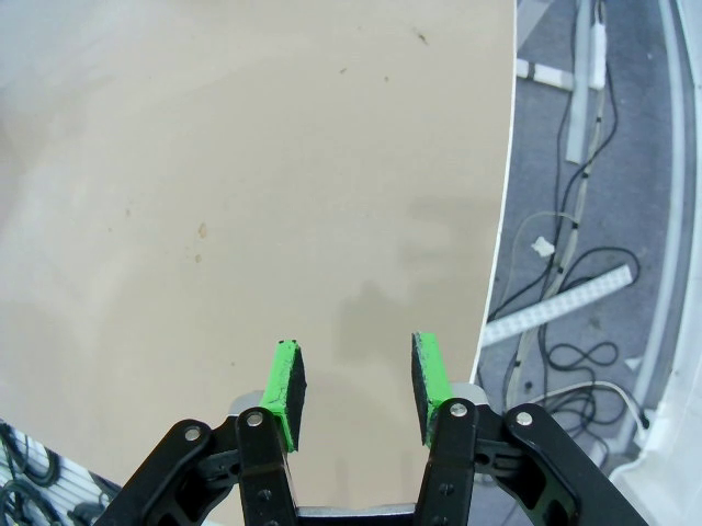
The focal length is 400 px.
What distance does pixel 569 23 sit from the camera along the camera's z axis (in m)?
1.020

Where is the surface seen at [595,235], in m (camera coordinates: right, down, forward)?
(0.761, -0.112, 1.083)

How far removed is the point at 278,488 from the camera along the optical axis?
8.0 cm

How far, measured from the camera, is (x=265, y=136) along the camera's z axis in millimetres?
286

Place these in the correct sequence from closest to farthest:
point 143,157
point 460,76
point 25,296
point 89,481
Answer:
point 460,76 < point 143,157 < point 25,296 < point 89,481

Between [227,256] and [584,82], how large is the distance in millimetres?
1274

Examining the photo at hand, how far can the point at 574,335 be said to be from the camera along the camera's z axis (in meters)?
1.120

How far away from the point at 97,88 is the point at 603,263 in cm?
131.6

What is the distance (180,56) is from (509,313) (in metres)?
1.102

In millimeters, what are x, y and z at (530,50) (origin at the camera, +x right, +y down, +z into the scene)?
(571, -704, 1049)

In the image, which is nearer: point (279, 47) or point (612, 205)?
point (279, 47)

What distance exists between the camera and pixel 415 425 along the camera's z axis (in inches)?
11.78

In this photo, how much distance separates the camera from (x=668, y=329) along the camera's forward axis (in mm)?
1030

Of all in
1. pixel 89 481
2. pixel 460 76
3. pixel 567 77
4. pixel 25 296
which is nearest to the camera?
pixel 460 76

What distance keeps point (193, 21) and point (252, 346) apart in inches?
11.28

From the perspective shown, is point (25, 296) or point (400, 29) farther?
point (25, 296)

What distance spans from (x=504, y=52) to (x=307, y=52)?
15.3cm

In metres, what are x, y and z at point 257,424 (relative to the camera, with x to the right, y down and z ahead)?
(-0.025, 0.041, 0.100)

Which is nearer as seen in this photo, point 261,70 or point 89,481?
point 261,70

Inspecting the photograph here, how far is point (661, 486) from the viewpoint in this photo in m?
0.822

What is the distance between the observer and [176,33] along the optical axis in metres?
0.285

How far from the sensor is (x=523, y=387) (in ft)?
3.783

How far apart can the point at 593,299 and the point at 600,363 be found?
22.2 centimetres
